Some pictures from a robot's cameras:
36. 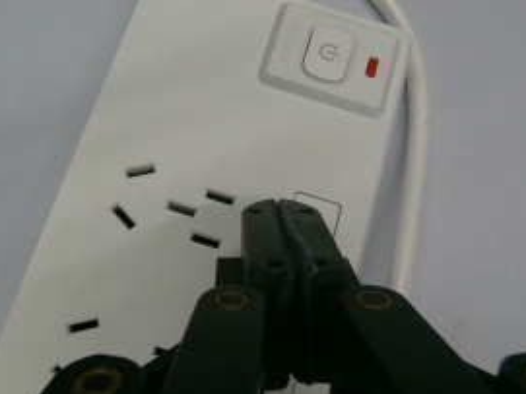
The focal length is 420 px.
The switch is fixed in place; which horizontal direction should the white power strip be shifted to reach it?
right
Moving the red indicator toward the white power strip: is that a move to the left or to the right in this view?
left
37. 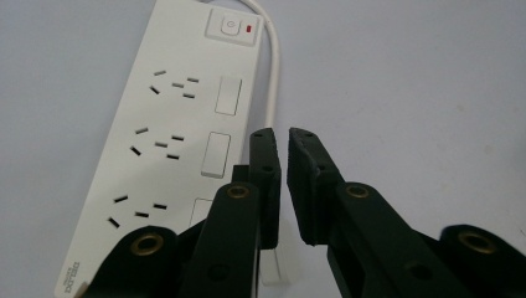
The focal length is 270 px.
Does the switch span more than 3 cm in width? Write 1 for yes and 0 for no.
0
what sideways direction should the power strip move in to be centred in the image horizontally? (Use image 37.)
right
